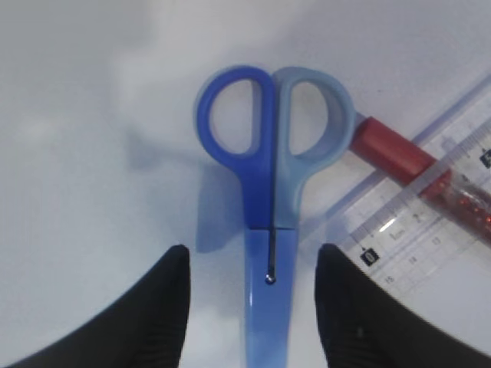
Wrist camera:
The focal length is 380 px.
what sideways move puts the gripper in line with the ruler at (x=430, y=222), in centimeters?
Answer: About 6.1 cm to the right, I think.
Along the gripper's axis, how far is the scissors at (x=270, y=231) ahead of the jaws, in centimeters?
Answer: Still 1.1 cm.
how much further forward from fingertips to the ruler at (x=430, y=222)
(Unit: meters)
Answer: Around 0.015 m forward.
